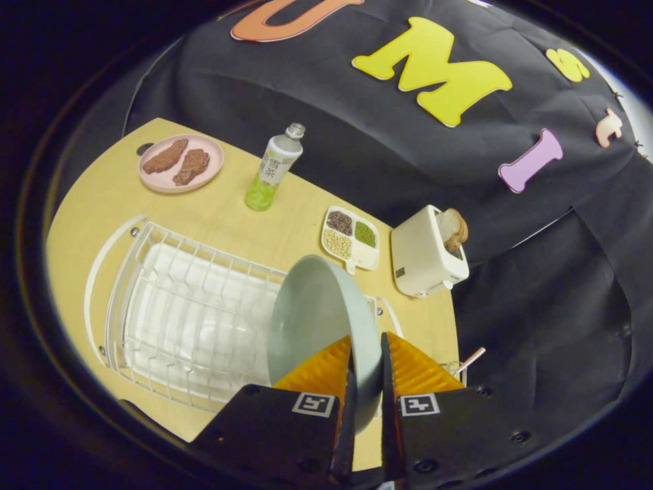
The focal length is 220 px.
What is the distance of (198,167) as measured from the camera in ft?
1.48

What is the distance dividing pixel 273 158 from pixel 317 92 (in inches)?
11.65

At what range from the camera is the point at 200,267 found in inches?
13.46

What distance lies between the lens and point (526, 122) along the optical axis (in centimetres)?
36.8

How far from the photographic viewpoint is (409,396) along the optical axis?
59 millimetres

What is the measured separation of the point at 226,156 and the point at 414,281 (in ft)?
2.20

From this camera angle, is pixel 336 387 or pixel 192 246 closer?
pixel 336 387

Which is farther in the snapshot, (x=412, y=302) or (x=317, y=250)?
(x=412, y=302)

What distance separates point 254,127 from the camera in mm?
530

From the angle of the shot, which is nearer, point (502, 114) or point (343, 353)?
point (343, 353)

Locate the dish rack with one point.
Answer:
(183, 320)

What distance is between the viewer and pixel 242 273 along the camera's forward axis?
38.4 centimetres

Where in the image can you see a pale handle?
[473,357]

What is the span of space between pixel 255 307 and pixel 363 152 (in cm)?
54.7

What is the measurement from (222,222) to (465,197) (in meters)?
0.77

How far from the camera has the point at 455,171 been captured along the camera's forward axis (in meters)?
0.59

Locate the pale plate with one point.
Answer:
[313, 313]

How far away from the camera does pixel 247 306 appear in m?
0.35

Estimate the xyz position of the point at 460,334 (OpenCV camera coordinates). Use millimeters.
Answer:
(612, 495, 811)

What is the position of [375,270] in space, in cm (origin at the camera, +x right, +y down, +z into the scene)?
(13.8, 8.3, 60.5)
